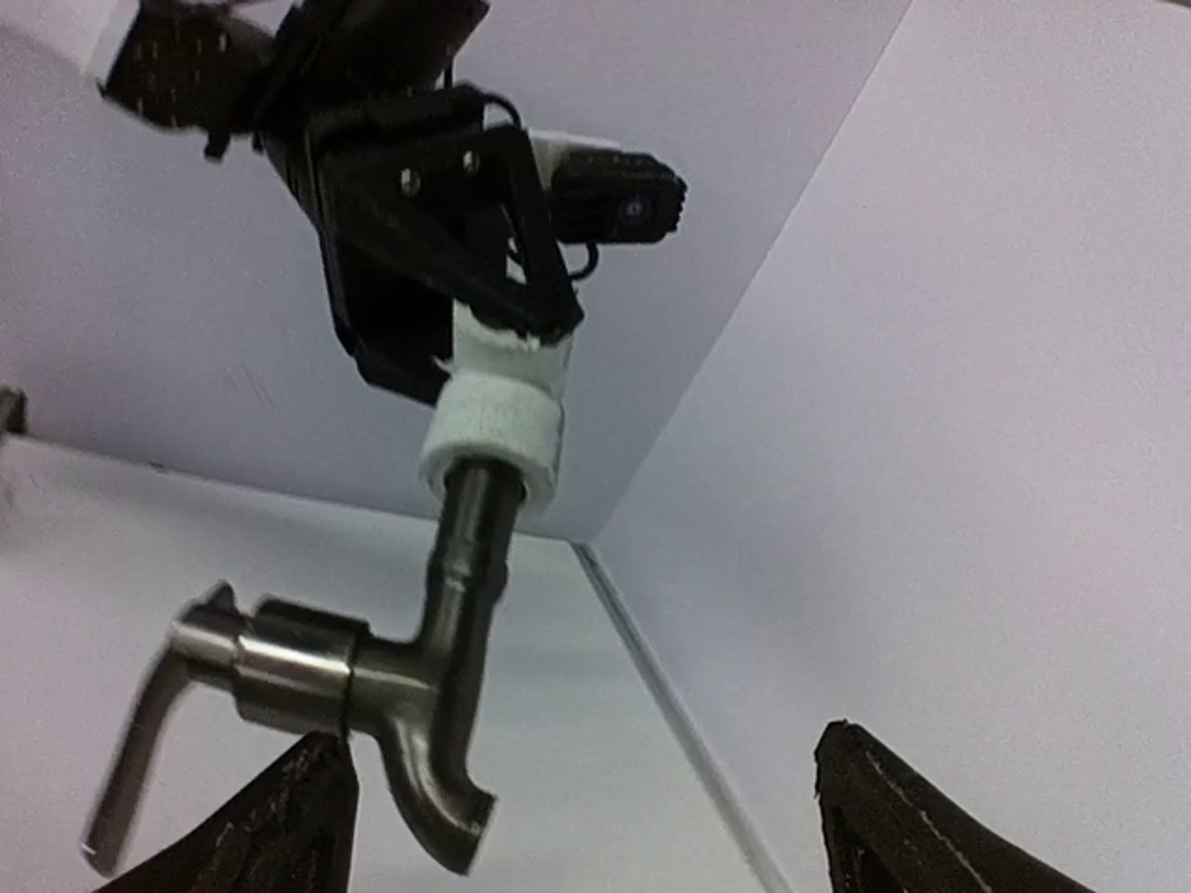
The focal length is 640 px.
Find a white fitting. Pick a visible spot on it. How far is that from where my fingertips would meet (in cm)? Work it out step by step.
Where the fingertips would meet: pixel (596, 768), depth: about 9.4 cm
White fitting: pixel (497, 410), depth: about 16.4 cm
Forward = object depth - fingertip depth = 16.4 - 9.4 = 7.0 cm
Right of the fingertips: about -2.4 cm
Down from the fingertips: about -6.1 cm
Straight-line distance = sqrt(forward^2 + right^2 + down^2) = sqrt(7.0^2 + (-2.4)^2 + (-6.1)^2) = 9.6 cm
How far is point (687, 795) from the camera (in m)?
0.557
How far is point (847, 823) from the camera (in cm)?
8.2
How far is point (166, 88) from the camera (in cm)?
21.4
